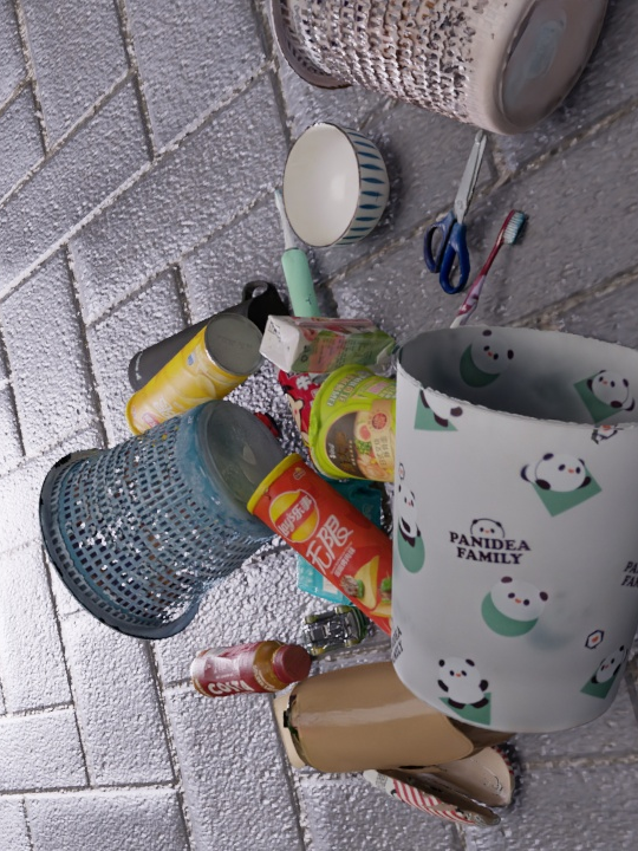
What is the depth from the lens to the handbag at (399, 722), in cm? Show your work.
Edge pixels: (286, 753), (510, 735)
True size parallel to the image plane ≈ 19.8 cm
Apparent size = √((510 − 286)² + (753 − 735)²) = 225 px
Focal length ≈ 1080 px
Distance from the camera = focal length × true size / apparent size = 1080 × 19.8 / 225 = 95.0 cm
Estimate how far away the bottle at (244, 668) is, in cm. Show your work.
Edge pixels: (190, 673), (312, 662)
True size parallel to the image plane ≈ 13.7 cm
Apparent size = √((312 − 190)² + (673 − 662)²) = 122 px
Distance from the camera = focal length × true size / apparent size = 1080 × 13.7 / 122 = 121.3 cm
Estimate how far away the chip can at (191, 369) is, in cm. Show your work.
Edge pixels: (132, 433), (252, 323)
True size parallel to the image plane ≈ 17.5 cm
Apparent size = √((252 − 132)² + (433 − 323)²) = 163 px
Distance from the camera = focal length × true size / apparent size = 1080 × 17.5 / 163 = 116.0 cm
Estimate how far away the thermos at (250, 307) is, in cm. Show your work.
Edge pixels: (128, 379), (278, 292)
True size parallel to the image plane ≈ 19.8 cm
Apparent size = √((278 − 128)² + (379 − 292)²) = 173 px
Distance from the camera = focal length × true size / apparent size = 1080 × 19.8 / 173 = 123.6 cm
